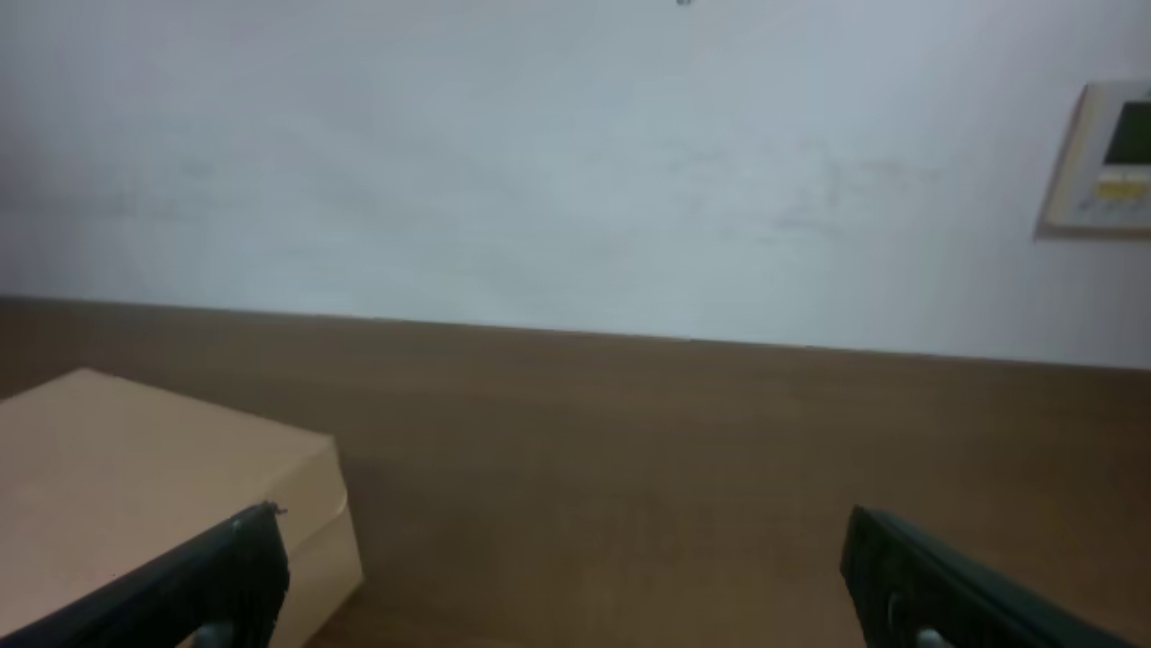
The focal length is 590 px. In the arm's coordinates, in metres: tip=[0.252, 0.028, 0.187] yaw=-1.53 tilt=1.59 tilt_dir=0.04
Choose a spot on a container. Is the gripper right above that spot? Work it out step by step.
Container: pixel (146, 458)
Spot straight below the gripper: below the image
Offset right in the image ≈ -0.211 m
Offset up in the image ≈ 0.159 m
Image right, in the arm's axes = (cos(yaw), sin(yaw)) = (cos(-1.53), sin(-1.53)) = (0.041, -0.999)
Image up, in the arm's axes = (-sin(yaw), cos(yaw)) = (0.999, 0.041)
Move = offset right × image right + offset up × image up = -0.211 × (0.041, -0.999) + 0.159 × (0.999, 0.041) = (0.150, 0.217) m
Target = tip + move = (0.252, 0.028) + (0.150, 0.217) = (0.402, 0.245) m
Distance to move = √(0.150² + 0.217²) = 0.264 m
Lined up (within 0.02 m)? 0.264 ≥ 0.02, so no
